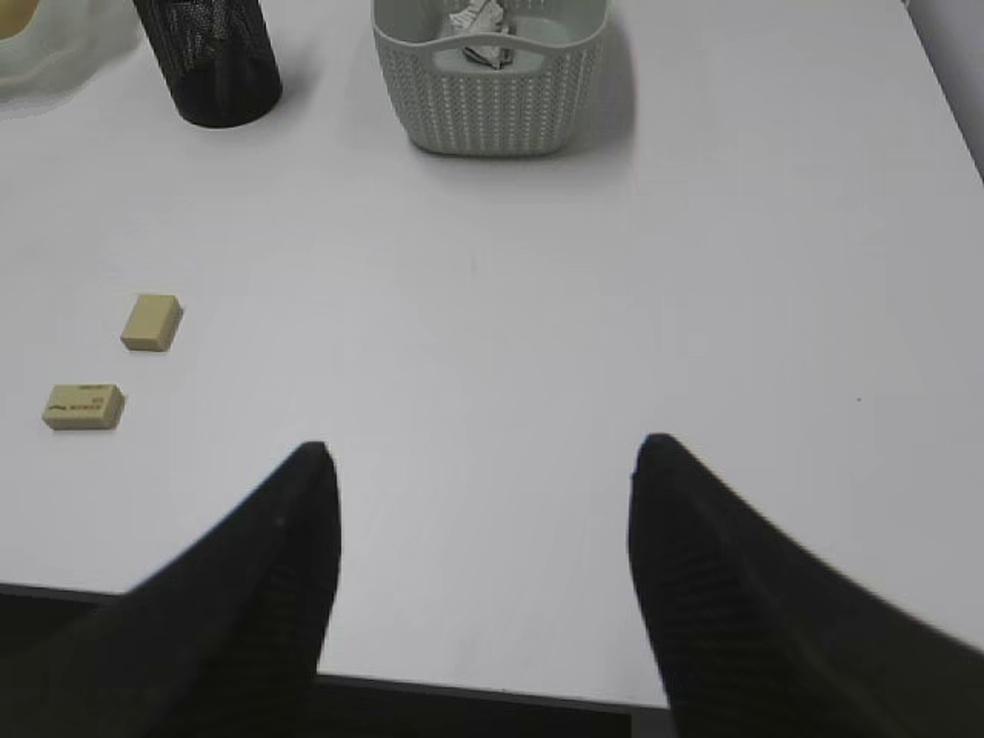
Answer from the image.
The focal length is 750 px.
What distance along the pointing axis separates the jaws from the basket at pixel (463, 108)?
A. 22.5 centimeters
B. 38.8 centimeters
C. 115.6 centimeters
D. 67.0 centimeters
B
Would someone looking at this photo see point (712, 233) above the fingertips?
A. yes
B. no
A
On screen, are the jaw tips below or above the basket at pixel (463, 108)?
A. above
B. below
B
